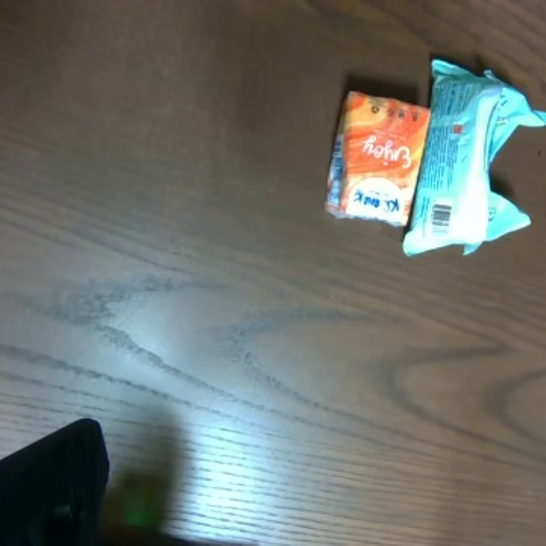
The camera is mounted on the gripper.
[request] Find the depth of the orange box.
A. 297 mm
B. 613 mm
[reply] A. 297 mm
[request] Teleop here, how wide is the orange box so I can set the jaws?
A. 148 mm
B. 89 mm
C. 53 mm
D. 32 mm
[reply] C. 53 mm
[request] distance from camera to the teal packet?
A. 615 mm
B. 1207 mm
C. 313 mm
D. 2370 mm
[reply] C. 313 mm
